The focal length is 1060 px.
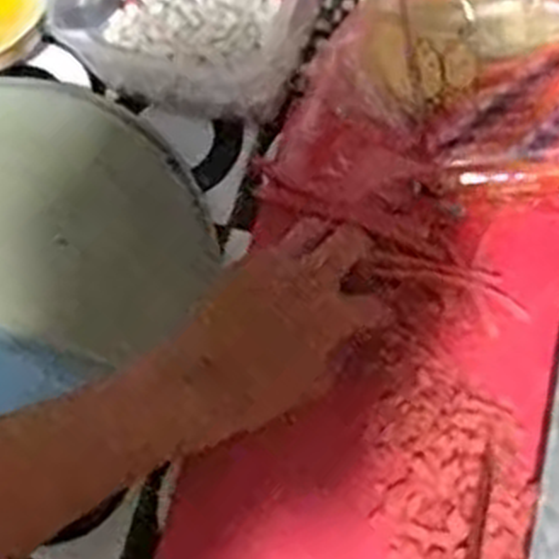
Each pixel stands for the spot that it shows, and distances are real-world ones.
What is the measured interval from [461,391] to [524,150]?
0.456 feet

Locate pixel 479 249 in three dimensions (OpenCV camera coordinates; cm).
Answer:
(11.6, -1.7, 60.7)

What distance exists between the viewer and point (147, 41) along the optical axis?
629 millimetres

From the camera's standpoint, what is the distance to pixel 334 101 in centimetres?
61.7

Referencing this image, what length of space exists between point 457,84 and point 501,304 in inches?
5.02

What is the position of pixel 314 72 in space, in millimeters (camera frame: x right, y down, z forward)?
(20, -122, 618)

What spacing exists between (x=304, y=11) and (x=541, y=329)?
0.785 feet

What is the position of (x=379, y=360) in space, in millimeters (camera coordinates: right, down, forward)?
(55, 44, 590)

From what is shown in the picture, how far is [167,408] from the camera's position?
45.8 cm

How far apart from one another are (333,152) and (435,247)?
0.083 m

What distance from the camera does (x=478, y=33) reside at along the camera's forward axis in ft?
1.874

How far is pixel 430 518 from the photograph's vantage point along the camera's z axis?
0.562 metres

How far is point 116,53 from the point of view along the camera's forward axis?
25.00 inches

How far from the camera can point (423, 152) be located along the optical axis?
597 millimetres

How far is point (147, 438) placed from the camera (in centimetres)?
45.4

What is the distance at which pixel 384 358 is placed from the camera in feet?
1.935
